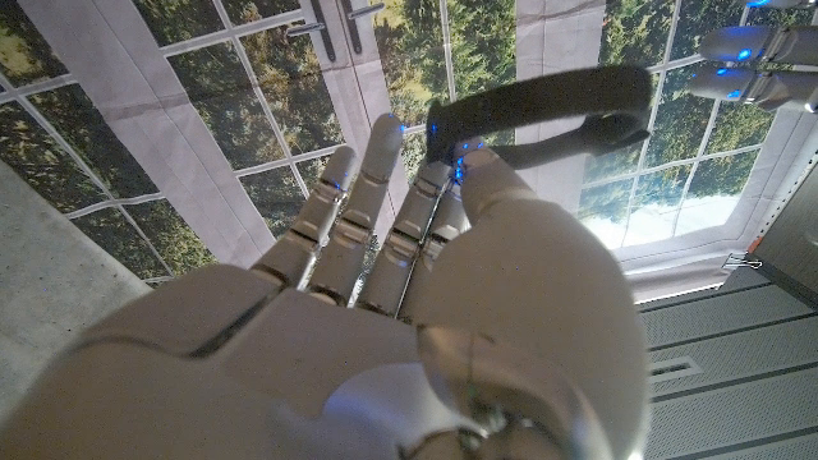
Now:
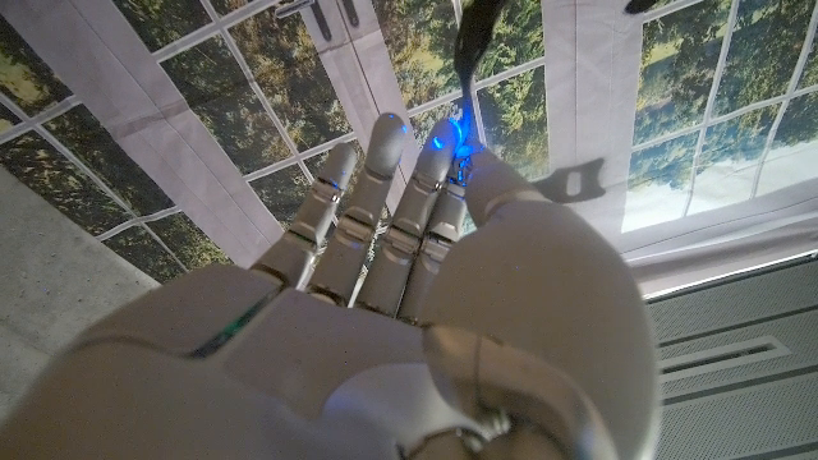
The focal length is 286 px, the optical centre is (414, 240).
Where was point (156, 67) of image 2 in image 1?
[162, 60]
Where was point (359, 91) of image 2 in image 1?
[355, 109]
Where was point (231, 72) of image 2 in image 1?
[237, 75]
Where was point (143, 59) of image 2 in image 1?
[150, 52]
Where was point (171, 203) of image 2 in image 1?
[155, 189]
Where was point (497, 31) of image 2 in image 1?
[479, 76]
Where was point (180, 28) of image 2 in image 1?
[193, 30]
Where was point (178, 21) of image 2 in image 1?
[192, 23]
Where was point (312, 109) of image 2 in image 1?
[310, 118]
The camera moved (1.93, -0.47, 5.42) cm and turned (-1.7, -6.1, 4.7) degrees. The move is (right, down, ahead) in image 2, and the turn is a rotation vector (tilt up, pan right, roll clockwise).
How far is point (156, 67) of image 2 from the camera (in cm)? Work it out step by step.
Match in image 1: (162, 60)
Lens distortion: small, but non-square pixels can throw off triangulation
Depth by eye ≈ 42.7 cm
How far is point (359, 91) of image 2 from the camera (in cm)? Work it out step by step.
Match in image 1: (355, 109)
Lens distortion: small, but non-square pixels can throw off triangulation
Depth by eye ≈ 45.8 cm
